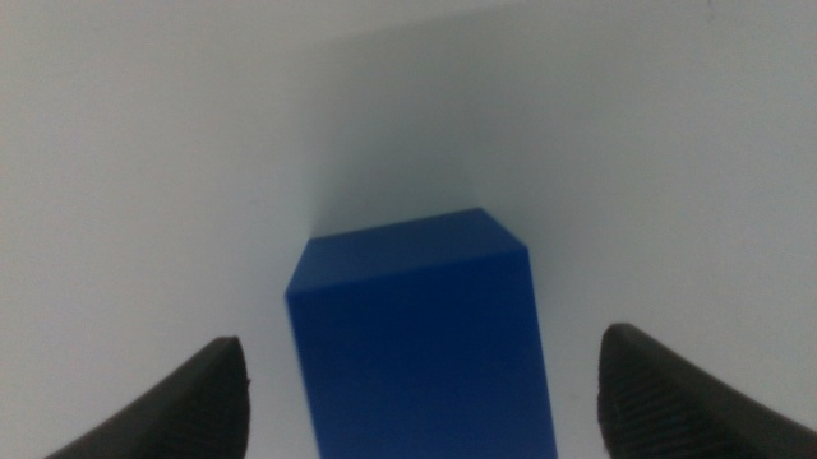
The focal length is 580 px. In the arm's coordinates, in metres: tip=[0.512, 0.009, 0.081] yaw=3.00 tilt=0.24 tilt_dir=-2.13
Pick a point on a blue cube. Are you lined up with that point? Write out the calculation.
Blue cube: pixel (421, 333)
Spot straight below the gripper: (416, 345)
Gap right in the image ≈ 0.002 m
Gap up in the image ≈ 0.002 m
Image right, in the arm's axes = (cos(yaw), sin(yaw)) = (cos(3.00), sin(3.00)) = (-0.990, 0.141)
Image up, in the arm's axes = (-sin(yaw), cos(yaw)) = (-0.141, -0.990)
Move = gap right · image right + gap up · image up = 0.002 · (-0.990, 0.141) + 0.002 · (-0.141, -0.990) = (-0.002, -0.002) m
Goal = tip + move = (0.512, 0.009) + (-0.002, -0.002) = (0.510, 0.007) m
Length of the move = √((-0.002)² + (-0.002)²) = 0.003 m
Lined up (within 0.02 m)? 0.003 < 0.02, so yes
